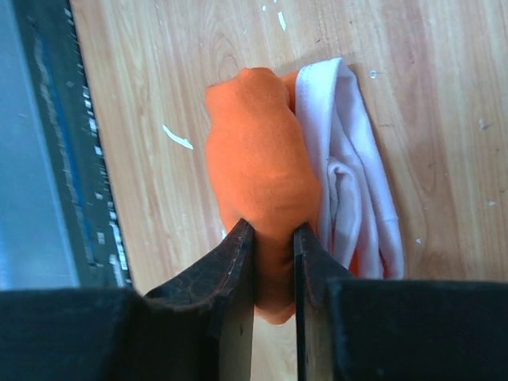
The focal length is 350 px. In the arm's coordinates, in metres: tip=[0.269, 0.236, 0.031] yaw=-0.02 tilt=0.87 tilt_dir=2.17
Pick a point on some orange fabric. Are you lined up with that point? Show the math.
Orange fabric: pixel (263, 179)
Spot straight below the gripper: (309, 213)
Gap right in the picture ≈ 0.006 m (measured parallel to the ground, though from here the point appears left of the landing spot)
Gap up in the picture ≈ 0.024 m
Picture right, in the arm's axes = (cos(yaw), sin(yaw)) = (cos(-0.02), sin(-0.02)) = (1.000, -0.020)
Picture up, in the arm's axes = (-sin(yaw), cos(yaw)) = (0.020, 1.000)
Move = gap right * picture right + gap up * picture up = 0.006 * (1.000, -0.020) + 0.024 * (0.020, 1.000) = (0.006, 0.024) m
Target = tip + move = (0.269, 0.236) + (0.006, 0.024) = (0.275, 0.260) m
Distance to move = sqrt(0.006^2 + 0.024^2) = 0.025 m
Lined up (within 0.02 m)? 0.025 >= 0.02, so no
